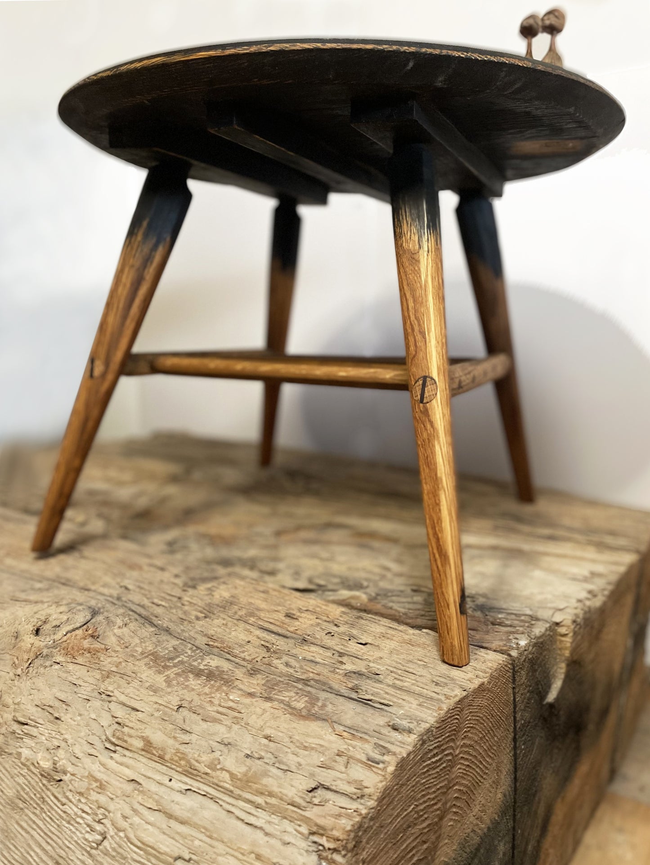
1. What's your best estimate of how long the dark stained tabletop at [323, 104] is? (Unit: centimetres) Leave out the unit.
50.0
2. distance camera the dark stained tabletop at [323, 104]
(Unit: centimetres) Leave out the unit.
79.8
